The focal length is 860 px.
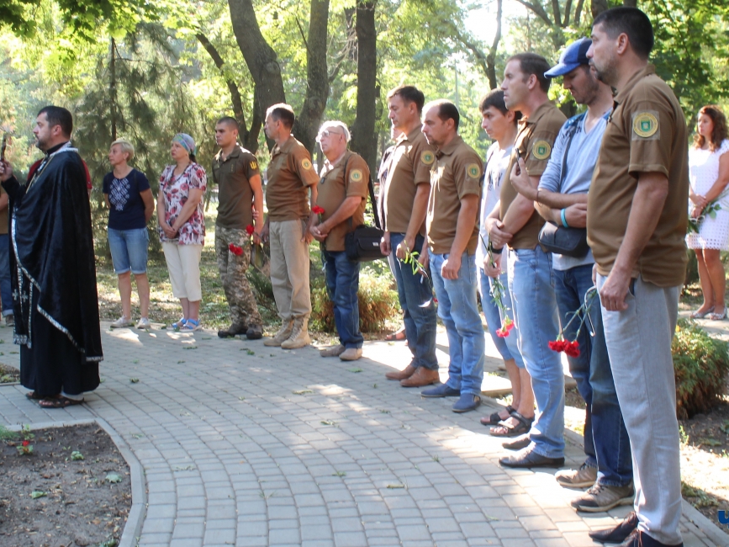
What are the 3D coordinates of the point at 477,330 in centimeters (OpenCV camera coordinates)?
(78, 39, 599)

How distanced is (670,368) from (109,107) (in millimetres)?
16789

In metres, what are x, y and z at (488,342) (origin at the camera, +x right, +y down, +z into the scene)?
(1.26, 0.70, 8.72)

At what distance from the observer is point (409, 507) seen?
4.18m

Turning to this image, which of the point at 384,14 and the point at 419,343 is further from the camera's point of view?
the point at 384,14

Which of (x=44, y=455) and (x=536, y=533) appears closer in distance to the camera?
(x=536, y=533)

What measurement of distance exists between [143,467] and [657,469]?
2794mm

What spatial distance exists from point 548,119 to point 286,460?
240 centimetres

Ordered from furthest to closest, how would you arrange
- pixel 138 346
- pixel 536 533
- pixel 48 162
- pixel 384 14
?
pixel 384 14
pixel 138 346
pixel 48 162
pixel 536 533

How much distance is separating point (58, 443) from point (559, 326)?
318 centimetres

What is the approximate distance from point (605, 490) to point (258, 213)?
591 centimetres

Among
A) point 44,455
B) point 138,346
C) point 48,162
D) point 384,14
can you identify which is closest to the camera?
point 44,455

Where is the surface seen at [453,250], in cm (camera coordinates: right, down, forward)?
(59, -15, 567)

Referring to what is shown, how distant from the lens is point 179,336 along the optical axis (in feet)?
31.3

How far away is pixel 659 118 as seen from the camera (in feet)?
10.7

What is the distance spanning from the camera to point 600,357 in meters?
3.90

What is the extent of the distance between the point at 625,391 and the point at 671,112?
1.12 metres

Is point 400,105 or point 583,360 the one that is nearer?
point 583,360

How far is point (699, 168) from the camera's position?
9295mm

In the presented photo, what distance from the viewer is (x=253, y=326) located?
932 centimetres

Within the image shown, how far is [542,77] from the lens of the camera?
4.67m

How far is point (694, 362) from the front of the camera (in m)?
5.85

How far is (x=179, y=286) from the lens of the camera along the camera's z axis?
9.76 metres
